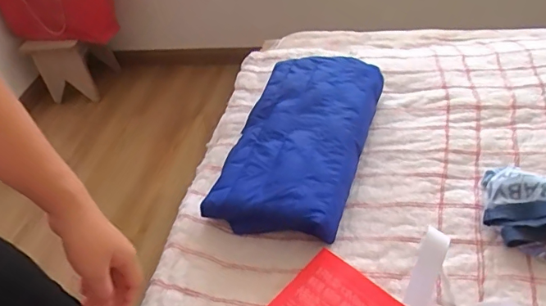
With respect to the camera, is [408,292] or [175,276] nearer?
[408,292]

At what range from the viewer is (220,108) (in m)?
1.768

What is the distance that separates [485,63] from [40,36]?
157.0 cm

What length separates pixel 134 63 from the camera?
207.7 centimetres

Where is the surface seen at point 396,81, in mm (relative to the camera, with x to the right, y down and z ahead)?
(256, -148, 987)

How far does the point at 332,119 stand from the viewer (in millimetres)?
818

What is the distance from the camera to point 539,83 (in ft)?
3.070

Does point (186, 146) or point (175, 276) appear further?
point (186, 146)

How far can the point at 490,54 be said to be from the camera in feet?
3.431

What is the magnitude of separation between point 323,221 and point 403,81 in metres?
0.436

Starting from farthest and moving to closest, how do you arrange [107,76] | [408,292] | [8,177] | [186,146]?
[107,76] → [186,146] → [408,292] → [8,177]

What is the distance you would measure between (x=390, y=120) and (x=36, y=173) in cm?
64.4

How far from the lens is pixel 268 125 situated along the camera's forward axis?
33.85 inches

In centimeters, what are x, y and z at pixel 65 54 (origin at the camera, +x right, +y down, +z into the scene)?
(-79.5, -38.0, 189.9)

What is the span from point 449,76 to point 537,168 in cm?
29.3

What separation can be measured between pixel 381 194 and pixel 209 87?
1182 millimetres

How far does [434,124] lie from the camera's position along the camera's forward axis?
0.885 metres

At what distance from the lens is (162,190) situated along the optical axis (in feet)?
5.677

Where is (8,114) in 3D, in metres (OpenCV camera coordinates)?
(-0.223, -0.033, 0.420)

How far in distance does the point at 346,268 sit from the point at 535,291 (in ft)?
0.826

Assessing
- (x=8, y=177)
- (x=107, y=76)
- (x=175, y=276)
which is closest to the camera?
(x=8, y=177)

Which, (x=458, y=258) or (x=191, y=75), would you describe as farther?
(x=191, y=75)

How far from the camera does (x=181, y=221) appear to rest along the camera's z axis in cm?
78.6
